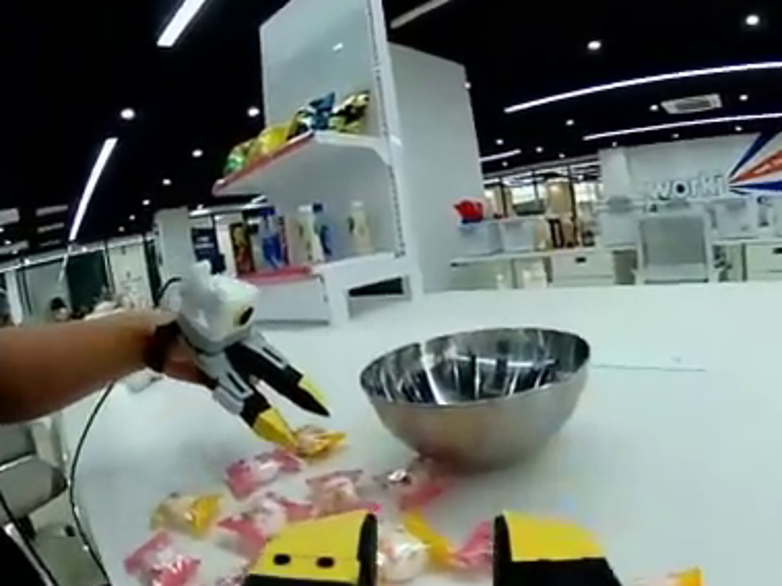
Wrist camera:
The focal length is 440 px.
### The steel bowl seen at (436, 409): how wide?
Roughly 15.7 cm

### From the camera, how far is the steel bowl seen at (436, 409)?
Roughly 28.8 cm

